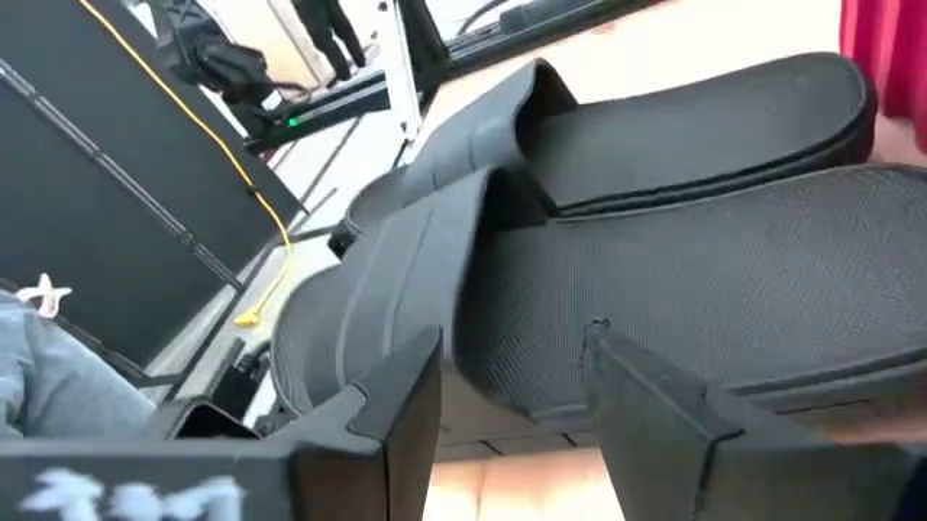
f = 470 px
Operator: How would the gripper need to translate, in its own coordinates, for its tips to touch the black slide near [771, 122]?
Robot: right: 12.2 cm; up: 4.2 cm; forward: 11.7 cm
